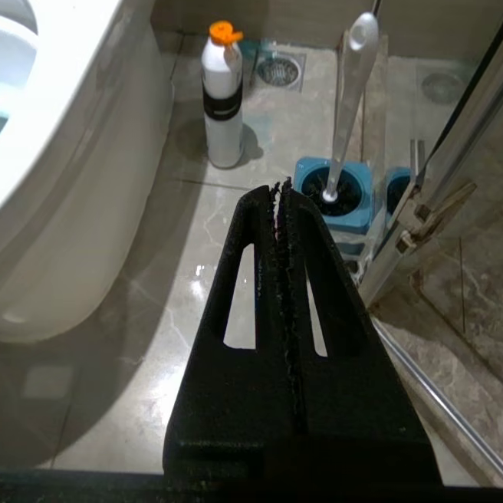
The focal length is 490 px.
Any idea how wide the cleaner bottle is?
(a) 16 millimeters
(b) 31 millimeters
(c) 59 millimeters
(d) 111 millimeters

c

What is the distance between the camera and the cleaner bottle?
(a) 332 millimeters
(b) 72 millimeters
(c) 712 millimeters
(d) 155 millimeters

c

